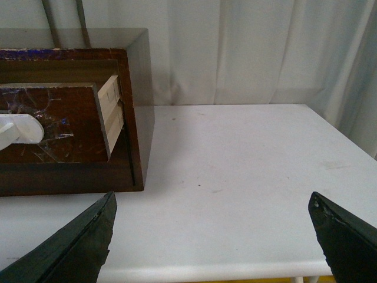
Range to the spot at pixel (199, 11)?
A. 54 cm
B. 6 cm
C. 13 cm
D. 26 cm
A. 54 cm
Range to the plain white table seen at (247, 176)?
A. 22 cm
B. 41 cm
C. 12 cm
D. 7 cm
B. 41 cm
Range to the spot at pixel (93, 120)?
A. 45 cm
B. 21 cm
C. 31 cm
B. 21 cm
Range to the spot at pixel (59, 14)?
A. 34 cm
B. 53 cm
B. 53 cm
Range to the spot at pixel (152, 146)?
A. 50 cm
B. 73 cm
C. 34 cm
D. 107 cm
A. 50 cm
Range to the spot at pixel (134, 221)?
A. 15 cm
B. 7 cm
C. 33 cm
C. 33 cm
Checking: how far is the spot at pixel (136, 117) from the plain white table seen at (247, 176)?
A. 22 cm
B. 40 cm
A. 22 cm
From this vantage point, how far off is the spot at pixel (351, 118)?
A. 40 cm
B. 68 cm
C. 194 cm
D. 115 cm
B. 68 cm
